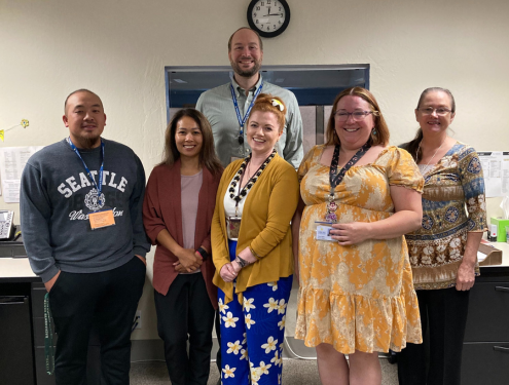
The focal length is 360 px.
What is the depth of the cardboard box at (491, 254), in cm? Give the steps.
Endpoints: (477, 254), (502, 254)
Actual size ≈ 14.1 cm
Size in pixels = 502 − 477 = 25 px
Distance from the camera = focal length × actual size ÷ size in pixels = 360 × 14.1 ÷ 25 = 203.0 cm
